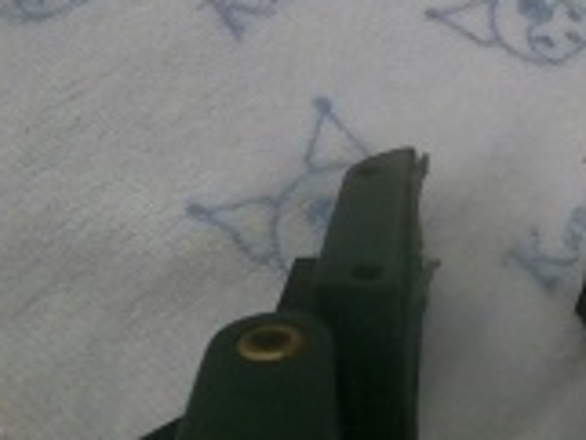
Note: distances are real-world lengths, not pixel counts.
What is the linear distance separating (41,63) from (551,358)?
0.09 meters

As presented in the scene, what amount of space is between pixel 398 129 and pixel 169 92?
0.04 meters

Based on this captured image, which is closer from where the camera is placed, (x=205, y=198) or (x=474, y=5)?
(x=205, y=198)

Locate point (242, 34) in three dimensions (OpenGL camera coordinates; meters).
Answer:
(-0.008, 0.031, -0.135)

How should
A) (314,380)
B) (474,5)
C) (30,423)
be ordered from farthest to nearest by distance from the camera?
(474,5) → (30,423) → (314,380)

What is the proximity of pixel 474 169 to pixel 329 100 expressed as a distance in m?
0.03

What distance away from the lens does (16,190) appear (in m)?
0.11

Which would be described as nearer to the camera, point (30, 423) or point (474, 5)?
point (30, 423)

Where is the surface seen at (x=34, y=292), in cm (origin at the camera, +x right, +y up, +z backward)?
(-3.1, -0.9, -10.4)

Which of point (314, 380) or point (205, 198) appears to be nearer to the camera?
point (314, 380)

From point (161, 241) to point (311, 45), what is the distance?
0.05 m

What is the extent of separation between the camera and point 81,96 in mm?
119

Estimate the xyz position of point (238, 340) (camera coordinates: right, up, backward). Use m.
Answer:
(-0.004, -0.011, -0.073)

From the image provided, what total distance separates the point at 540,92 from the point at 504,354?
0.06 metres

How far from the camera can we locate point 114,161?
0.375 feet

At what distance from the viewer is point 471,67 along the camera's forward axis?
0.475 ft

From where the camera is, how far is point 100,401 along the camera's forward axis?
0.338 feet

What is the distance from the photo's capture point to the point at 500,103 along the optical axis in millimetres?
142

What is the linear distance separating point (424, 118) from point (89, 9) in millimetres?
57

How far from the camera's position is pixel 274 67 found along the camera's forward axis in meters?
0.13

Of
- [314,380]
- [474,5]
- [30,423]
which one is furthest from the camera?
[474,5]

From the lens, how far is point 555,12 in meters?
0.15

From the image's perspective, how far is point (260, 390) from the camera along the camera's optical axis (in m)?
0.07
